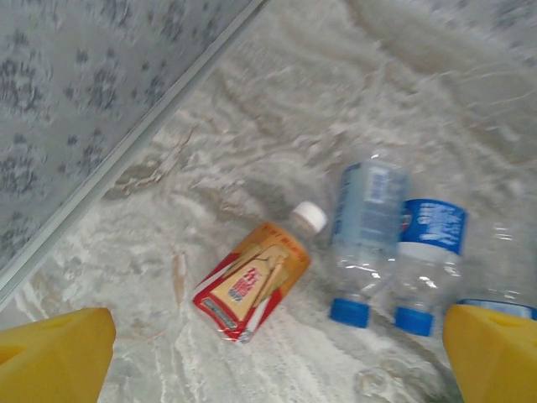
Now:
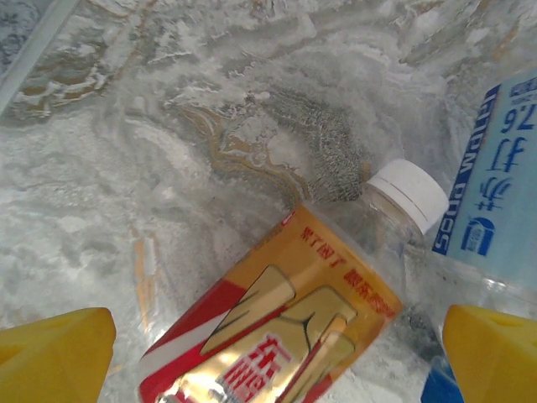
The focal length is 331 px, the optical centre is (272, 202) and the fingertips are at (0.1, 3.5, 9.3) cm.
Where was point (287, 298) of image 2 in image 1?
[258, 251]
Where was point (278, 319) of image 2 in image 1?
[255, 259]
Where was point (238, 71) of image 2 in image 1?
[228, 171]
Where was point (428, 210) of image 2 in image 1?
[317, 219]
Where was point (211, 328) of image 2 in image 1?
[226, 269]
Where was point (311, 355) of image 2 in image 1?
[270, 274]
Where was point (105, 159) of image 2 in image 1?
[158, 214]
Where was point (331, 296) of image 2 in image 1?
[276, 248]
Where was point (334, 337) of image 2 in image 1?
[280, 266]
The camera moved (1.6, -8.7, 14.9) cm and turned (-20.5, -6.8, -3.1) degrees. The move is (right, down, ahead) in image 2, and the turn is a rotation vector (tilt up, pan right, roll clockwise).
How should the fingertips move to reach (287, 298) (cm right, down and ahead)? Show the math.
Same point in image 1: (258, 251)
Lens distortion: small
Corrected for the turn = (258, 251) rotated by (20.5, 6.8, 3.1) degrees = (298, 131)
Shift in y = 131 − 298 = -167 px
Pixels from centre = 131 − 202 = -71 px
Depth = (focal length × move down − pixels from centre × move ahead) / shift = (331 × (-8.7) − (-71) × 14.9) / (-167) = (-2879.7 − (-1057.9)) / (-167) = -1821.8 / (-167) = 10.9 cm
Right of the camera = (x − centre x) × depth / focal length = (287 − 272) × 10.9 / 331 = 0.5 cm
Down from the camera = (y − centre y) × depth / focal length = (298 − 202) × 10.9 / 331 = 3.2 cm
Offset = (right, down, depth) − fingertips = (0.5, 3.2, 10.9) − (0.1, 3.5, 9.3) = (0.4, -0.3, 1.6) cm
Would closing now pinch that exact spot? no
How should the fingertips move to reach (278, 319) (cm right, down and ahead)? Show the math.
Same point in image 1: (255, 259)
Lens distortion: small
Corrected for the turn = (255, 259) rotated by (20.5, 6.8, 3.1) degrees = (295, 139)
Shift in y = 139 − 319 = -180 px
Pixels from centre = 139 − 202 = -63 px
Depth = (focal length × move down − pixels from centre × move ahead) / shift = (331 × (-8.7) − (-63) × 14.9) / (-180) = (-2879.7 − (-938.7)) / (-180) = -1941 / (-180) = 10.8 cm
Right of the camera = (x − centre x) × depth / focal length = (278 − 272) × 10.8 / 331 = 0.2 cm
Down from the camera = (y − centre y) × depth / focal length = (319 − 202) × 10.8 / 331 = 3.8 cm
Offset = (right, down, depth) − fingertips = (0.2, 3.8, 10.8) − (0.1, 3.5, 9.3) = (0.1, 0.3, 1.5) cm
Would closing now pinch that exact spot? maybe
